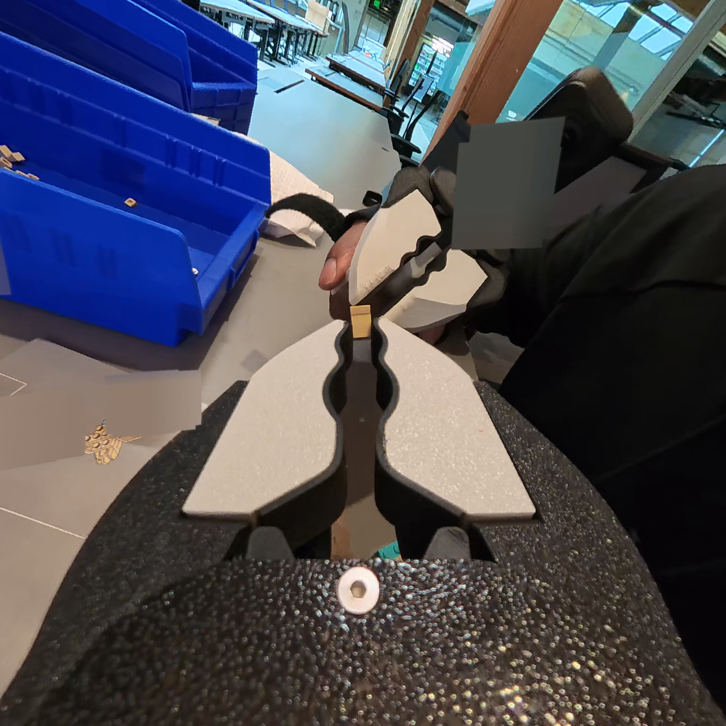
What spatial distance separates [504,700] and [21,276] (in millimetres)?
304

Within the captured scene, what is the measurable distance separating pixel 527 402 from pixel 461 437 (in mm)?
304

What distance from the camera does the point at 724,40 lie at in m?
3.58

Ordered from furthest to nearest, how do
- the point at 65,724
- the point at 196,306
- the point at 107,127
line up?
the point at 107,127 → the point at 196,306 → the point at 65,724

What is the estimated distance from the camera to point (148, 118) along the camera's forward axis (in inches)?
12.62

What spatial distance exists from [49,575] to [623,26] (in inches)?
230.22

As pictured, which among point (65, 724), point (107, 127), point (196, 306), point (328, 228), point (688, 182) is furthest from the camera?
point (107, 127)

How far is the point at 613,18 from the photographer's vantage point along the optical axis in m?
3.70

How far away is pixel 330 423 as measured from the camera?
0.268ft

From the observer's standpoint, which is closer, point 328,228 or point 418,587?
point 418,587

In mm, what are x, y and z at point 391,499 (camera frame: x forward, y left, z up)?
(71, -6, -27)

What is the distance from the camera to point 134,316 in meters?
0.24

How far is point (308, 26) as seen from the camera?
4.75m

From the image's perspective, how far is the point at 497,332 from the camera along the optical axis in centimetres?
43.9

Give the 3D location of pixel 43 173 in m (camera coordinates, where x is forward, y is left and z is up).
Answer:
(0.340, 0.315, 0.187)

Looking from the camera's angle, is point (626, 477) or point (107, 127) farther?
point (107, 127)

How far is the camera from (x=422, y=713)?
4.0 cm

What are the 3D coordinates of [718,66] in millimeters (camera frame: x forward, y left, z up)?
(3873, -4058, 3389)

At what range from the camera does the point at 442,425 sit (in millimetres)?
82

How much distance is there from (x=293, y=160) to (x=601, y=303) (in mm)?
797

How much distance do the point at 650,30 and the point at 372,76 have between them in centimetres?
285.7

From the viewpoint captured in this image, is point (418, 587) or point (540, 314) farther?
point (540, 314)

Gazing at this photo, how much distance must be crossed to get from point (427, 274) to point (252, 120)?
1084 mm
